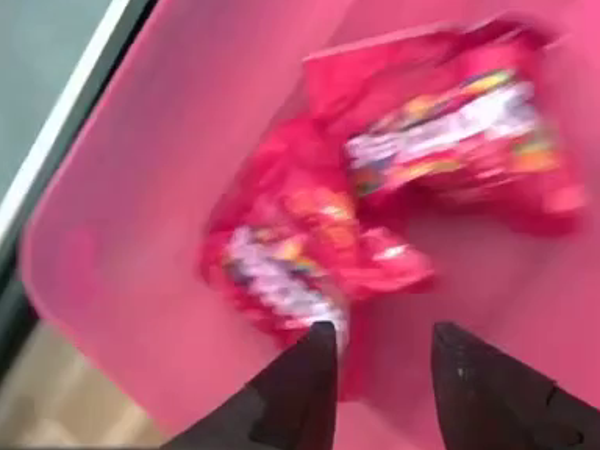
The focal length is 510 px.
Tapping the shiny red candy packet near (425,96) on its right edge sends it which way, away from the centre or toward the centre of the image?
Toward the centre
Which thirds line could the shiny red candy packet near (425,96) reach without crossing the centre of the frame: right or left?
Right
